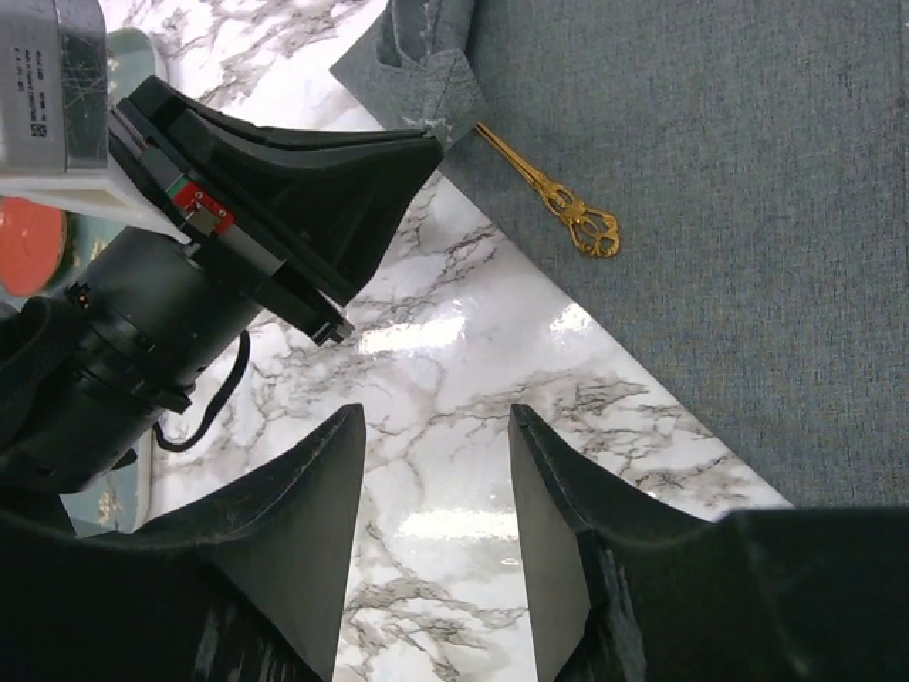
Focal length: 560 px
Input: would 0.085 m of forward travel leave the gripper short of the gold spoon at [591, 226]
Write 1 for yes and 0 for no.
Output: 1
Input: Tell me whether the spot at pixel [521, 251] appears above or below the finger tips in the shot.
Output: Above
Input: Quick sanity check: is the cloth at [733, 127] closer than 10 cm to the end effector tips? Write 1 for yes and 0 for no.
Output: 0
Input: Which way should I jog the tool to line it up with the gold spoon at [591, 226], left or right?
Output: Right
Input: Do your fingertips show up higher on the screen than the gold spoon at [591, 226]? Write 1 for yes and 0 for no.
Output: 0
